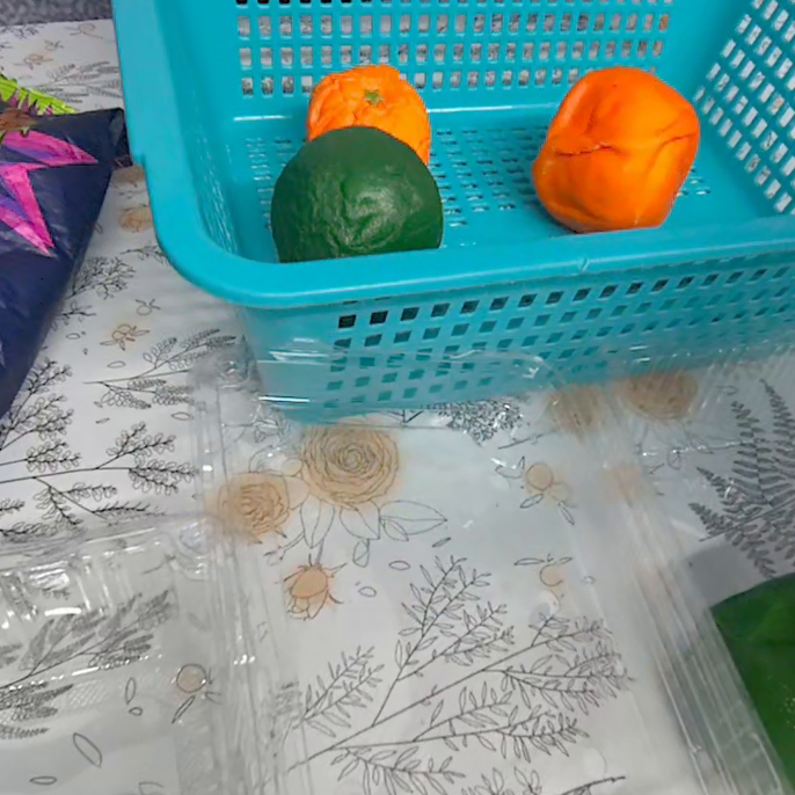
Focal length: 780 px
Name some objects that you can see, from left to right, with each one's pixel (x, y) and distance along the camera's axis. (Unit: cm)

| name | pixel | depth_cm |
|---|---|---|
| dark green fruit | [350, 191] | 29.4 |
| orange fruit | [376, 96] | 34.6 |
| orange fruit | [618, 152] | 34.5 |

